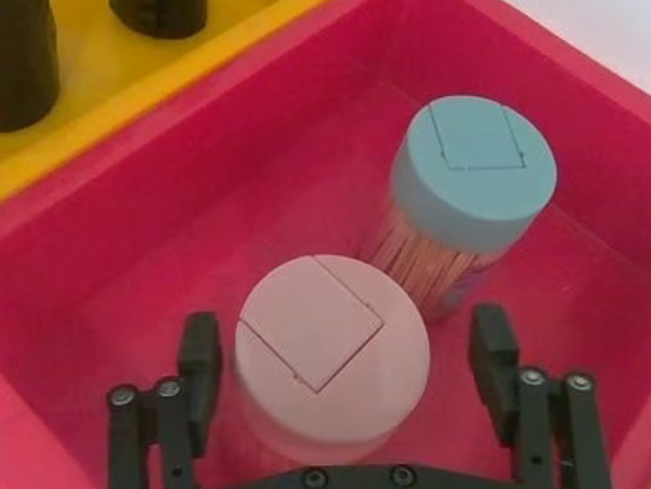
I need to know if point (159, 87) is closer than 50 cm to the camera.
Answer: Yes.
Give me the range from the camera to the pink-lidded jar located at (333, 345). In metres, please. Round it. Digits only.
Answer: 0.16
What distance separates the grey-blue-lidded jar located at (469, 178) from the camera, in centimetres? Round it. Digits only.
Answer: 20
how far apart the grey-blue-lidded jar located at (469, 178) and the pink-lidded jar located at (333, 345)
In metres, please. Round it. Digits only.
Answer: 0.07
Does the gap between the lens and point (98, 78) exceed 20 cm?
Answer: Yes.
